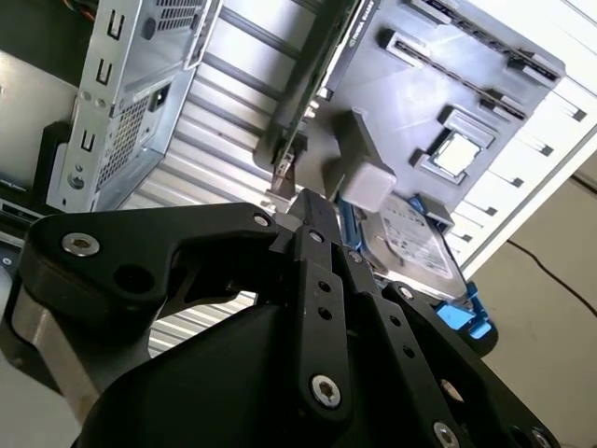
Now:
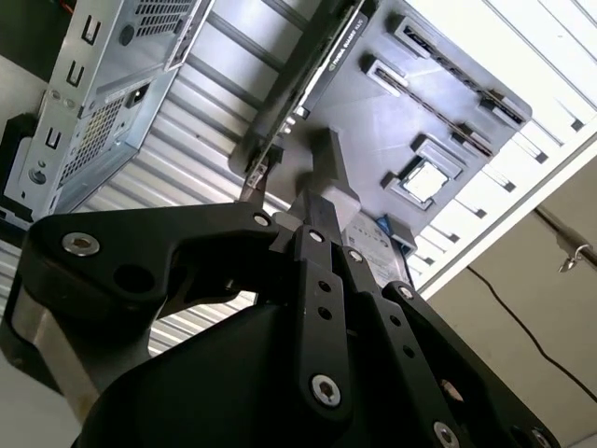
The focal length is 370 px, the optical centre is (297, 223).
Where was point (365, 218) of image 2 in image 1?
[397, 199]
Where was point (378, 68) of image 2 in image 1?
[397, 41]
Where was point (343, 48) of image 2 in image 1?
[362, 20]
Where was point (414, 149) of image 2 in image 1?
[442, 122]
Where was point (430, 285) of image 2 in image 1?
[471, 262]
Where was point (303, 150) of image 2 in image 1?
[327, 137]
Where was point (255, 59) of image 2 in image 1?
[270, 49]
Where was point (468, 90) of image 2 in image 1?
[494, 52]
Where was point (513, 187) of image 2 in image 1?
[551, 150]
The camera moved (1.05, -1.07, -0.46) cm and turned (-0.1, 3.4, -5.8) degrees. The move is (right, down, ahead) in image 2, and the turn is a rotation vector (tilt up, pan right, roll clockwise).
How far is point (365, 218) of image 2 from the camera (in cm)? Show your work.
Same point in image 1: (397, 199)
Lens distortion: small
Without the rotation = (397, 199) rotated by (0.1, -3.4, 5.8) degrees = (376, 208)
Disparity in x = 376 − 365 = 11 px
Pixels from centre = 376 − 297 = 79 px
Depth = (focal length × move right − pixels from centre × move ahead) ÷ disparity = (370 × 1.05 − 79 × (-0.46)) ÷ 11 = (388.5 − (-36.34)) ÷ 11 = 424.84 ÷ 11 = 38.6 cm
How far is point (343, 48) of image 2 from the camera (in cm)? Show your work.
Same point in image 1: (362, 20)
Lens distortion: small
Without the rotation = (362, 20) rotated by (0.1, -3.4, 5.8) degrees = (360, 28)
Disparity in y = 28 − 48 = -20 px
Pixels from centre = 28 − 223 = -195 px
Depth = (focal length × move down − pixels from centre × move ahead) ÷ disparity = (370 × (-1.07) − (-195) × (-0.46)) ÷ (-20) = (-395.9 − 89.7) ÷ (-20) = -485.6 ÷ (-20) = 24.3 cm
